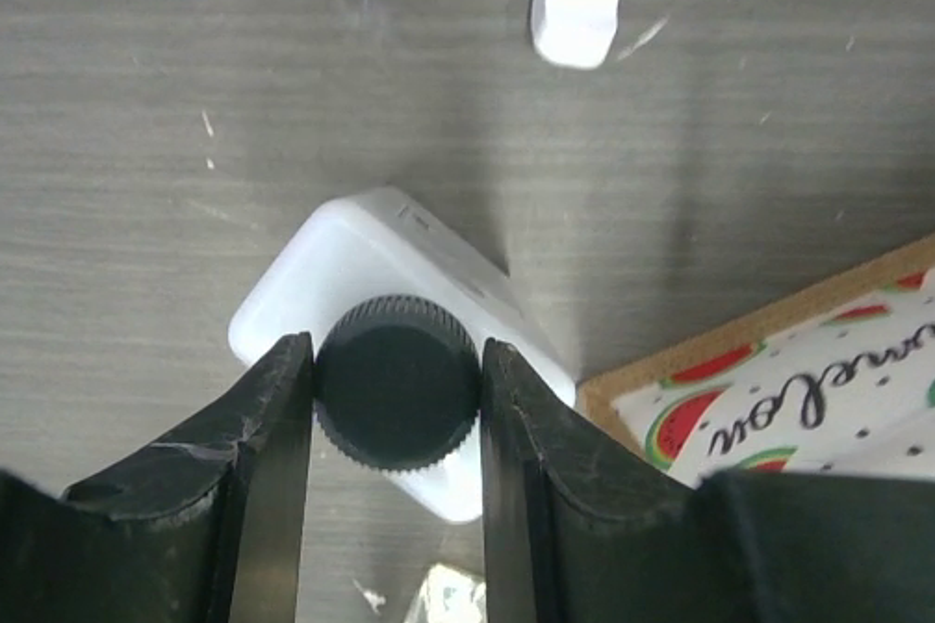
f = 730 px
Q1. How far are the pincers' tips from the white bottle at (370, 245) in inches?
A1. 1.1 inches

